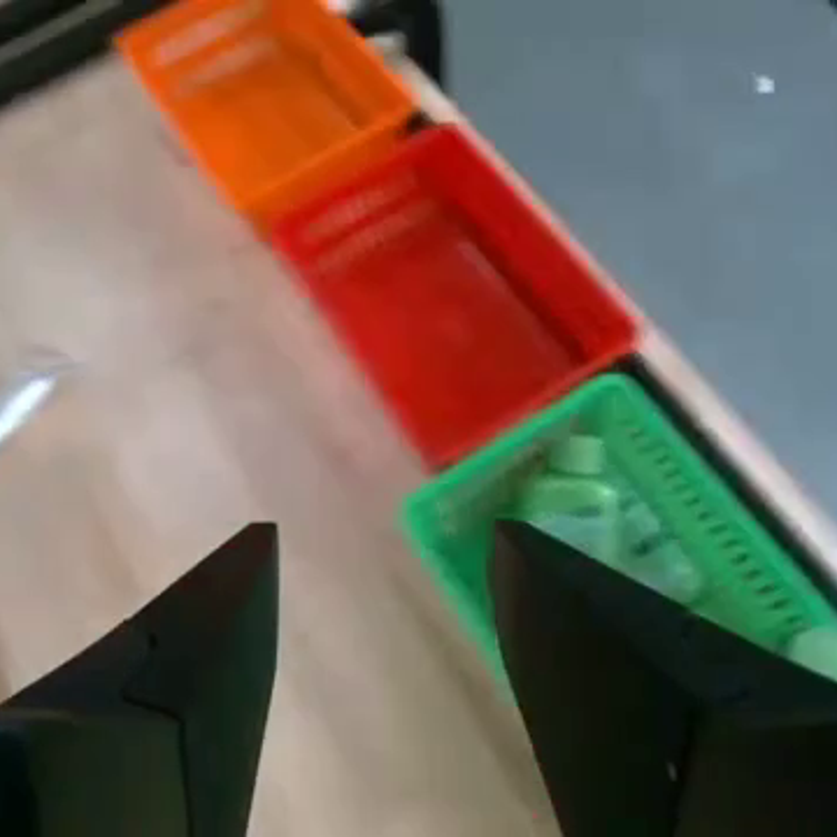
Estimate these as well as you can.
Which half of the photo, left or right, would you crop off to keep the part of the orange bin at 280,96? -> right
Sweeping sideways from the photo's centre, which direction gets you to the edge without ever passing the orange bin at 280,96, left or right? -> right
